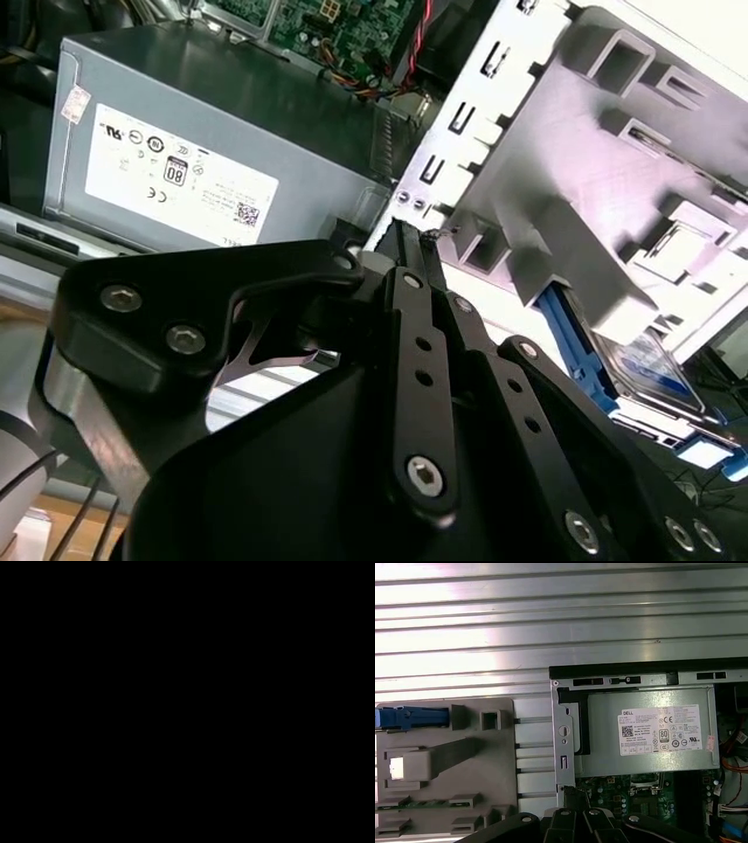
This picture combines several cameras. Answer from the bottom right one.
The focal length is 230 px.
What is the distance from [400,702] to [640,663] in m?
0.369

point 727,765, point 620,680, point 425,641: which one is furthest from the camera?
point 425,641

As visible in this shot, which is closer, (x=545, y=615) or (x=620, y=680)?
(x=620, y=680)

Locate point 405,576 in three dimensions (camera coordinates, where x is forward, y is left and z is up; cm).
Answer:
(37.4, 25.6, 21.1)

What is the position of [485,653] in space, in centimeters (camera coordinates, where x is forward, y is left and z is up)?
(37.2, 12.3, 8.4)

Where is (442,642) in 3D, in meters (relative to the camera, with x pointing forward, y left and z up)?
(0.372, 0.193, 0.103)

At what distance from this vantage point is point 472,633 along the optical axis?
0.373 m

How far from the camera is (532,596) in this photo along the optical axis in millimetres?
375

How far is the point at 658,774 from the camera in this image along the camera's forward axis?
341 mm

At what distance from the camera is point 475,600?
375mm

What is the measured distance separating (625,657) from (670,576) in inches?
6.13

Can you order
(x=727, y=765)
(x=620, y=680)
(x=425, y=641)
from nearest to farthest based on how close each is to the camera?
(x=620, y=680), (x=727, y=765), (x=425, y=641)

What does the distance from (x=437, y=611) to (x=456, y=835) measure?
13.85 inches

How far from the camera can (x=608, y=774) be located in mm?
211

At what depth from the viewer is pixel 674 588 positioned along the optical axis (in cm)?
37.7

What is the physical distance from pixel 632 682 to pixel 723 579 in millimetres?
328

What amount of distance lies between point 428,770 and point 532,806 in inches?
7.48

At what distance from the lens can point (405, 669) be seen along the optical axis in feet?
1.218

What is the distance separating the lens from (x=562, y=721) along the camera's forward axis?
0.649 feet

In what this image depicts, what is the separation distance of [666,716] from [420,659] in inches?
14.67

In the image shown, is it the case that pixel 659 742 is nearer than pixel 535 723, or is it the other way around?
pixel 659 742

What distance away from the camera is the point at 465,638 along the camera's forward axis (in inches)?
14.67

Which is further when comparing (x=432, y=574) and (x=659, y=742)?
(x=432, y=574)
